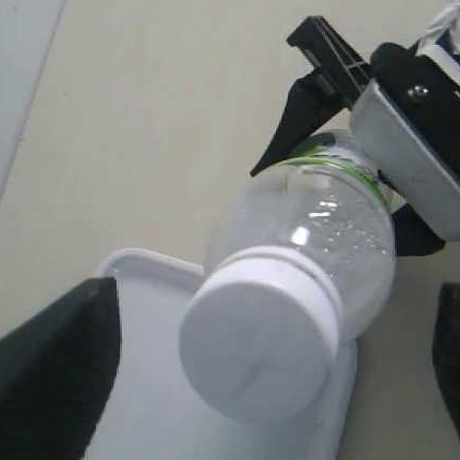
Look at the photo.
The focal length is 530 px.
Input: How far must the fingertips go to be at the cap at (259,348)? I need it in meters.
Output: 0.013 m
